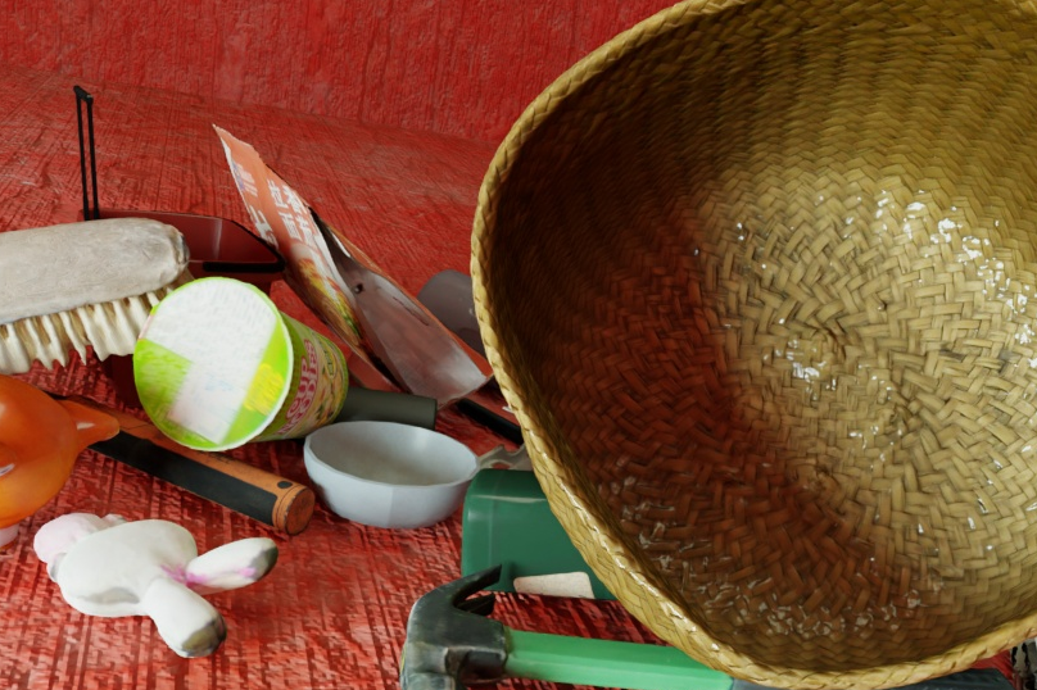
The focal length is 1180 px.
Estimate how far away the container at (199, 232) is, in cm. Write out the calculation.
Edges: (73, 86), (284, 267)
Actual size ~ 19.6 cm
Size in pixels = sqrt((284 - 73)**2 + (267 - 86)**2) = 278 px
Depth = focal length * actual size / size in pixels = 1180 * 19.6 / 278 = 83.2 cm
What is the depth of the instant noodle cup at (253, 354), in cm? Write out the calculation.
Edges: (133, 363), (346, 365)
Actual size ~ 12.8 cm
Size in pixels = sqrt((346 - 133)**2 + (365 - 363)**2) = 213 px
Depth = focal length * actual size / size in pixels = 1180 * 12.8 / 213 = 70.9 cm
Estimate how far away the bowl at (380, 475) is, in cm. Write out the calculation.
Edges: (304, 466), (478, 466)
Actual size ~ 10.7 cm
Size in pixels = 478 - 304 = 174 px
Depth = focal length * actual size / size in pixels = 1180 * 10.7 / 174 = 72.6 cm
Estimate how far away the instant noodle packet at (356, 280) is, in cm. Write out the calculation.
Edges: (215, 130), (487, 383)
Actual size ~ 26.7 cm
Size in pixels = sqrt((487 - 215)**2 + (383 - 130)**2) = 371 px
Depth = focal length * actual size / size in pixels = 1180 * 26.7 / 371 = 84.9 cm
